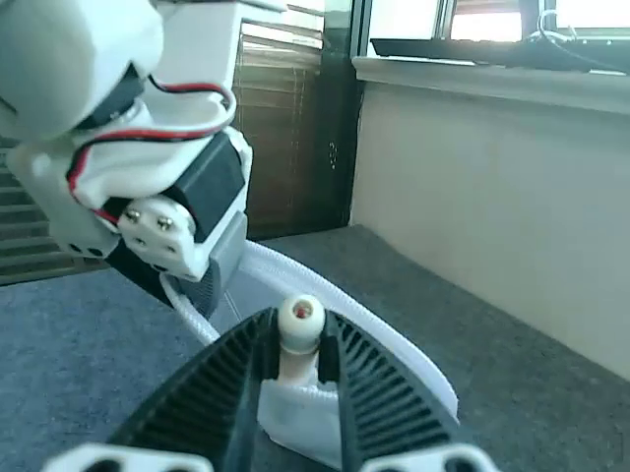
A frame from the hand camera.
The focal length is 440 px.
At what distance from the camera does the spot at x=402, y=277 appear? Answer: Close to 60.7cm.
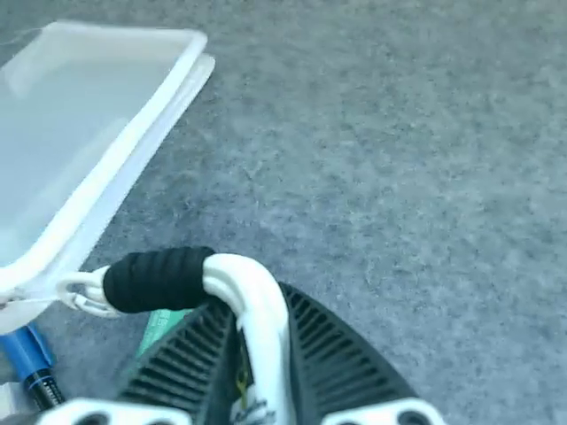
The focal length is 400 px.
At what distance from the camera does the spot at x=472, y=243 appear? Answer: Close to 19.8cm.
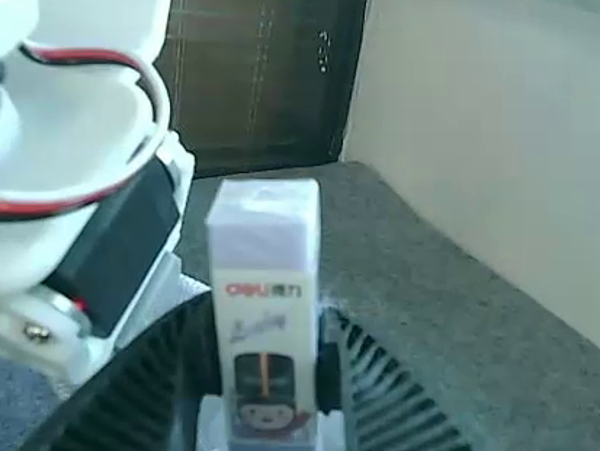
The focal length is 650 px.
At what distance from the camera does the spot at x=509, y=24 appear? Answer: Close to 53.4cm.
